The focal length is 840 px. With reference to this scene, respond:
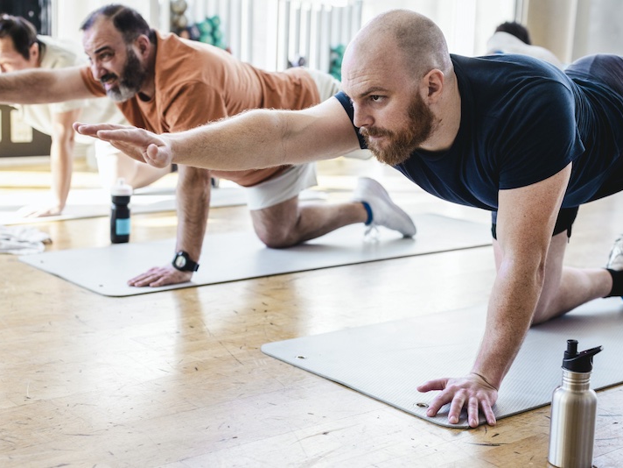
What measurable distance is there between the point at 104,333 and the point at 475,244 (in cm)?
184

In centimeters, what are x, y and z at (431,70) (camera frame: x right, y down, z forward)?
(23, -31, 158)

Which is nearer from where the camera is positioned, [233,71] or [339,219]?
[233,71]

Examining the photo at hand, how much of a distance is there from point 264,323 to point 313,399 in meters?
0.57

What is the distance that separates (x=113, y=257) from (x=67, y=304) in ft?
2.04

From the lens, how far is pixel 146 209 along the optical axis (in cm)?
402

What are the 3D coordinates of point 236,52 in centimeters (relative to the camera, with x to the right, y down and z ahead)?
(-57, -137, 633)

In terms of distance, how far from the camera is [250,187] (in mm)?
3113

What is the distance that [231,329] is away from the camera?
7.20ft

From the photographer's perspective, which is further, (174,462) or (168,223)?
(168,223)

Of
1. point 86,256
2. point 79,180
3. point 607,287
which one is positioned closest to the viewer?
point 607,287

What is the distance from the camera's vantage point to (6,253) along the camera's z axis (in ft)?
9.96

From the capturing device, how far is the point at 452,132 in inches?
65.9

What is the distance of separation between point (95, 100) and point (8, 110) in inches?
73.4

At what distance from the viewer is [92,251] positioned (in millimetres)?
3066

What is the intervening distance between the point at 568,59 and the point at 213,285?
14.1ft

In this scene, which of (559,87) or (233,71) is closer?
(559,87)

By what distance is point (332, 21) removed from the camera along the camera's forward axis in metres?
6.79

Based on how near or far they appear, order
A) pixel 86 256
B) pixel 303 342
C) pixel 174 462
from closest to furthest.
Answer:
pixel 174 462
pixel 303 342
pixel 86 256

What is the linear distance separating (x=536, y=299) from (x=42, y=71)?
1.87 meters

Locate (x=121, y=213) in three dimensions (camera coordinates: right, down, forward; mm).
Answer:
(-732, -79, 3221)

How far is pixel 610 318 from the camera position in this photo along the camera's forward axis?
7.88 feet

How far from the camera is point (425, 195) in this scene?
4.87 meters
